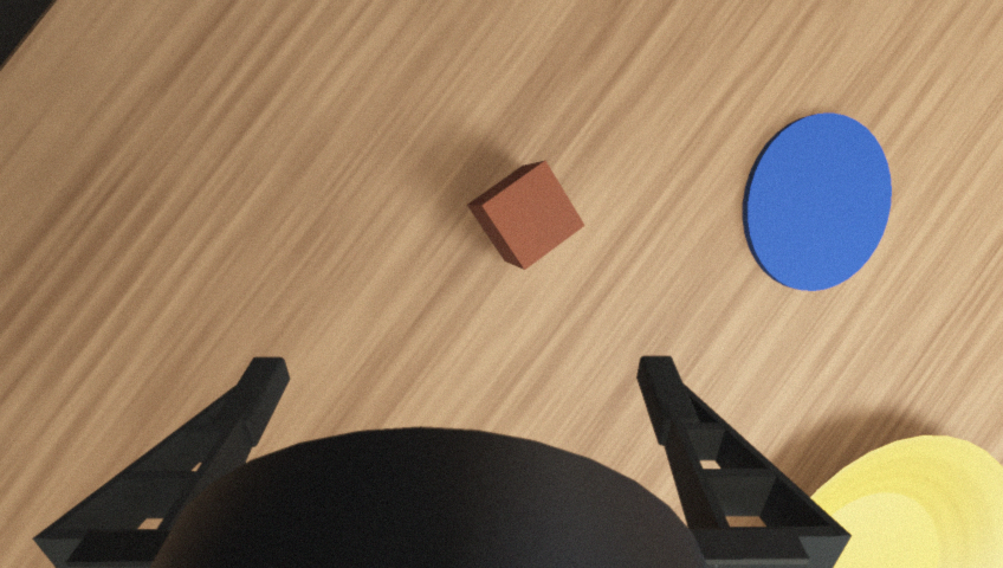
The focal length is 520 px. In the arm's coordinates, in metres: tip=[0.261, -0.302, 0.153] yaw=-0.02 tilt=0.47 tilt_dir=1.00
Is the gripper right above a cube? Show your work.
Cube: pixel (526, 214)
Where the gripper would land: (422, 300)
Offset right in the image ~ 0.038 m
Offset up in the image ~ 0.036 m
Image right, in the arm's axes = (cos(yaw), sin(yaw)) = (cos(-0.02), sin(-0.02)) = (1.000, -0.020)
Image up, in the arm's axes = (-sin(yaw), cos(yaw)) = (0.020, 1.000)
Move = offset right * image right + offset up * image up = 0.038 * (1.000, -0.020) + 0.036 * (0.020, 1.000) = (0.039, 0.035) m
New position = tip + move = (0.261, -0.302) + (0.039, 0.035) = (0.300, -0.267) m
Distance to move = sqrt(0.039**2 + 0.035**2) = 0.052 m
Lined up (within 0.02 m)? 0.052 >= 0.02, so no
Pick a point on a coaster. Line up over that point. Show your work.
Coaster: pixel (816, 201)
Where the gripper would land: (422, 300)
Offset right in the image ~ 0.200 m
Offset up in the image ~ 0.040 m
Image right, in the arm's axes = (cos(yaw), sin(yaw)) = (cos(-0.02), sin(-0.02)) = (1.000, -0.020)
Image up, in the arm's axes = (-sin(yaw), cos(yaw)) = (0.020, 1.000)
Move = offset right * image right + offset up * image up = 0.200 * (1.000, -0.020) + 0.040 * (0.020, 1.000) = (0.201, 0.036) m
New position = tip + move = (0.261, -0.302) + (0.201, 0.036) = (0.462, -0.266) m
Distance to move = sqrt(0.201**2 + 0.036**2) = 0.204 m
Lined up to begin with (within 0.02 m)? 0.204 >= 0.02, so no
